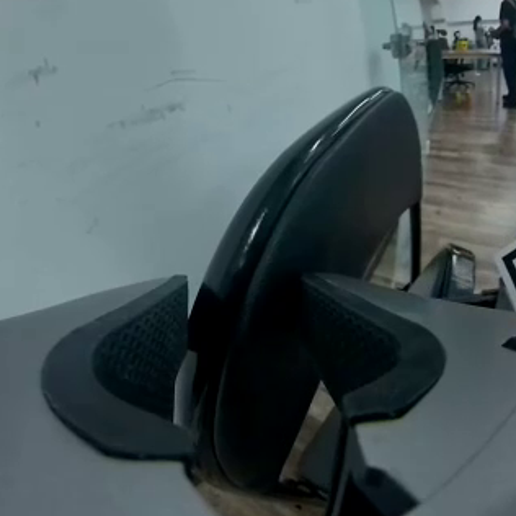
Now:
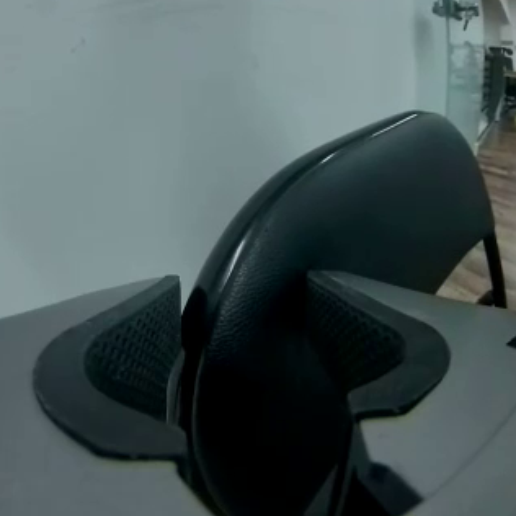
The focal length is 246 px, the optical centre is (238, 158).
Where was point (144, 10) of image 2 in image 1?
[145, 169]
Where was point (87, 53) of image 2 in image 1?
[103, 230]
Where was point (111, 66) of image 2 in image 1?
[129, 233]
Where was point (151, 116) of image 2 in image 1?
[172, 260]
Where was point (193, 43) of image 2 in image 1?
[195, 182]
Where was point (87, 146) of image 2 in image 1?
hidden
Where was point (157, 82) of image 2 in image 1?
[172, 230]
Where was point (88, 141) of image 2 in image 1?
hidden
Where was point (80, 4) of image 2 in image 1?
[81, 184]
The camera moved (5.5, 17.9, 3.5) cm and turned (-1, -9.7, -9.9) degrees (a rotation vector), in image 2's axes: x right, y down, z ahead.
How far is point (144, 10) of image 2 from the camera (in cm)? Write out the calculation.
Same point in image 1: (145, 169)
Lens distortion: too large to triangulate
Estimated depth ≈ 27.3 cm
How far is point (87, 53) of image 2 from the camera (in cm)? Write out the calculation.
Same point in image 1: (103, 230)
Lens distortion: too large to triangulate
Estimated depth ≈ 25.2 cm
